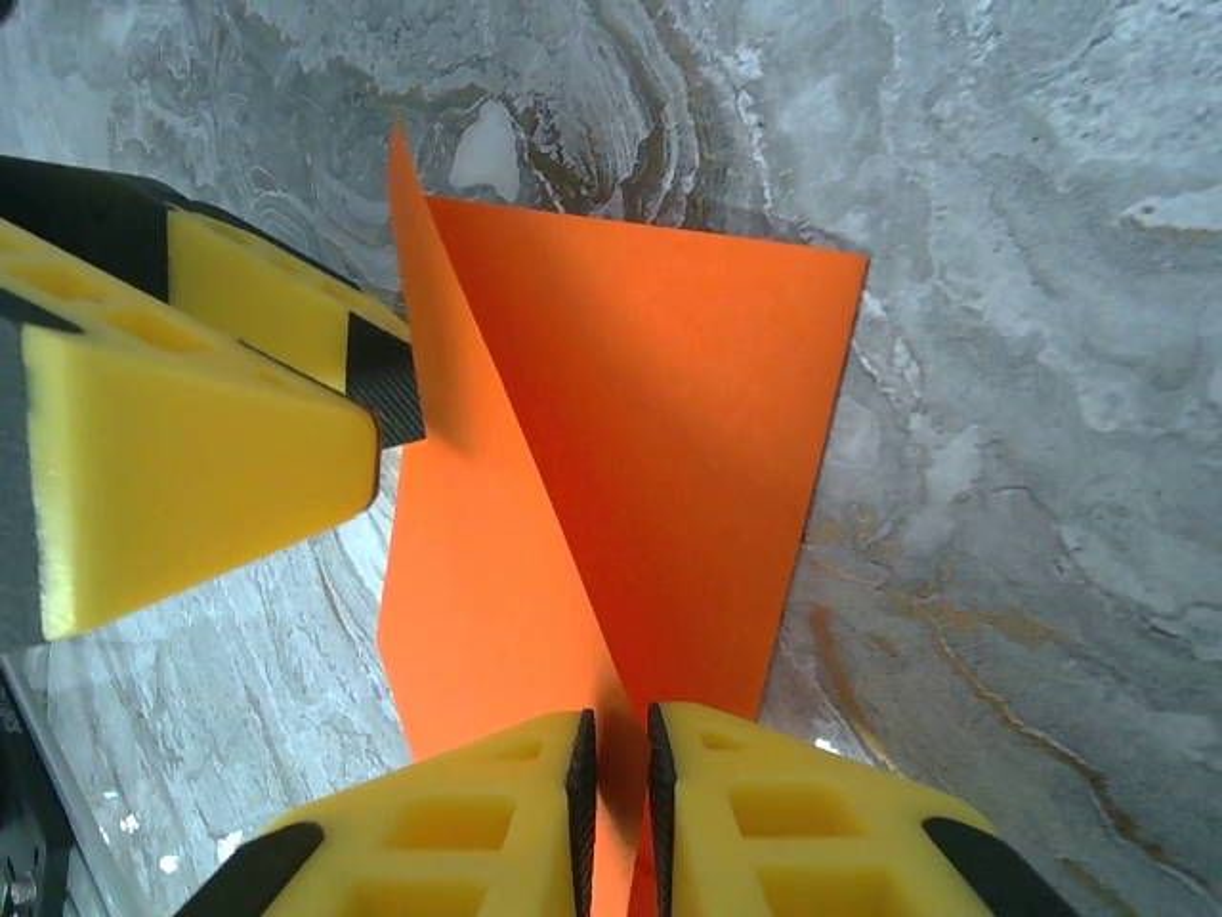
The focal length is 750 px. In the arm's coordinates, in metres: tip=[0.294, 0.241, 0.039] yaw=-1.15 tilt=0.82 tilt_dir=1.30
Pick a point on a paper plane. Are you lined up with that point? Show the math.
Paper plane: pixel (669, 423)
Where the gripper would land if lowered straight down: (635, 736)
Gap right in the image ≈ -0.008 m, after correcting for the viewing angle (in raw pixels, the point is right of the landing spot)
Gap up in the image ≈ 0.042 m
Image right, in the arm's axes = (cos(yaw), sin(yaw)) = (cos(-1.15), sin(-1.15)) = (0.408, -0.913)
Image up, in the arm's axes = (-sin(yaw), cos(yaw)) = (0.913, 0.408)
Move = gap right × image right + gap up × image up = -0.008 × (0.408, -0.913) + 0.042 × (0.913, 0.408) = (0.035, 0.024) m
New position = tip + move = (0.294, 0.241) + (0.035, 0.024) = (0.329, 0.265) m
Distance to move = √(0.035² + 0.024²) = 0.042 m
Lined up (within 0.02 m)? 0.042 ≥ 0.02, so no
